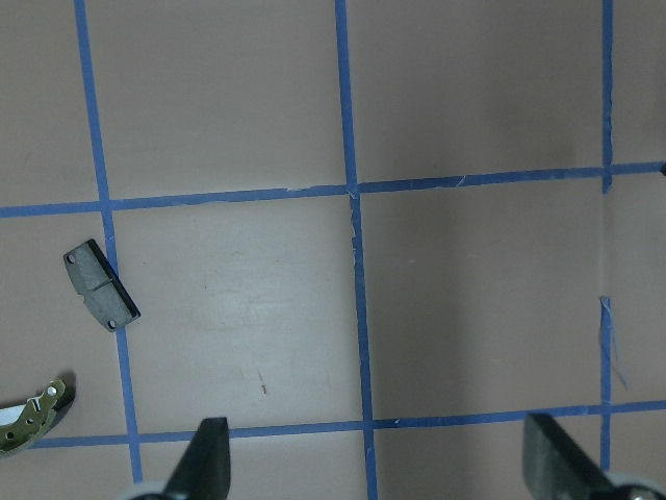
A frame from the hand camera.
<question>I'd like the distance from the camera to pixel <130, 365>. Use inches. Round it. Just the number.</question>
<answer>19</answer>
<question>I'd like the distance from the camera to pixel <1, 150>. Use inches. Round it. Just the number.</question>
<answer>18</answer>
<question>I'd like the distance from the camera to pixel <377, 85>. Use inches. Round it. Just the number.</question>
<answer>18</answer>
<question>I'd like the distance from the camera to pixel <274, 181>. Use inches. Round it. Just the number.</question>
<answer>18</answer>
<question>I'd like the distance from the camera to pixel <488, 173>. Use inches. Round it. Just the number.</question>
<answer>18</answer>
